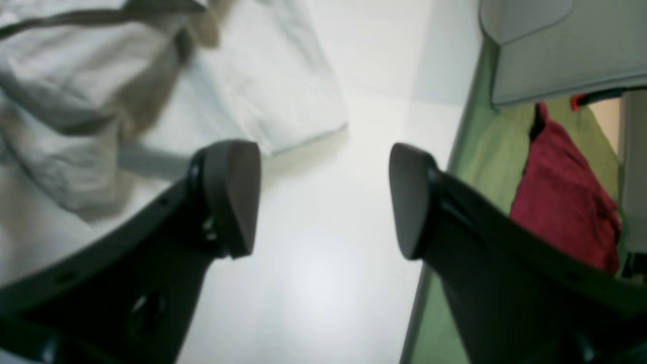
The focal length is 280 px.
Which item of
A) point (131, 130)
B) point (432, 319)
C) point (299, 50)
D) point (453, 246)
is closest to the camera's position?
point (453, 246)

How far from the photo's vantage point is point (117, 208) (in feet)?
0.56

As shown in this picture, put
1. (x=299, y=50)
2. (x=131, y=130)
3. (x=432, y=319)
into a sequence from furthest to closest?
(x=432, y=319) → (x=299, y=50) → (x=131, y=130)

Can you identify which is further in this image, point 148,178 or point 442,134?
point 442,134

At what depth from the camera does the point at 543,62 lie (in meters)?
0.34

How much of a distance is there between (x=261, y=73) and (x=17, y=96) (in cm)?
13.4

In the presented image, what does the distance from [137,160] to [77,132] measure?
3.3cm

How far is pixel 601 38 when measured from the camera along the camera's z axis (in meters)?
0.29

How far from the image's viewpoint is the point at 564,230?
1.723 feet

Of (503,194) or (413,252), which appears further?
(503,194)

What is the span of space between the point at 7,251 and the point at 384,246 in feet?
0.92

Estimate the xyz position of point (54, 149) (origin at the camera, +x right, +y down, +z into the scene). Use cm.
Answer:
(-14.4, -1.8, 14.6)

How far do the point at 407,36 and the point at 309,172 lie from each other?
0.20 metres

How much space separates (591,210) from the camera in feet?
1.83

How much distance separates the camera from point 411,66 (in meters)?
0.31

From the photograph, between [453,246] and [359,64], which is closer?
[453,246]

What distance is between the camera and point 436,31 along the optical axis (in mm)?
330

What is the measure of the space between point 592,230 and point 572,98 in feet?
0.93

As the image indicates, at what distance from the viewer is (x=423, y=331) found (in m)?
0.32

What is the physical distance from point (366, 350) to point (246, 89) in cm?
27.4

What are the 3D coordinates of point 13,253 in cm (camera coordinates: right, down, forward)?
(-16.8, 3.8, 14.6)

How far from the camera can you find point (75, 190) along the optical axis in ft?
0.50

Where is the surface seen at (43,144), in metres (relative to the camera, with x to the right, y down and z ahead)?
(-0.149, -0.020, 0.145)
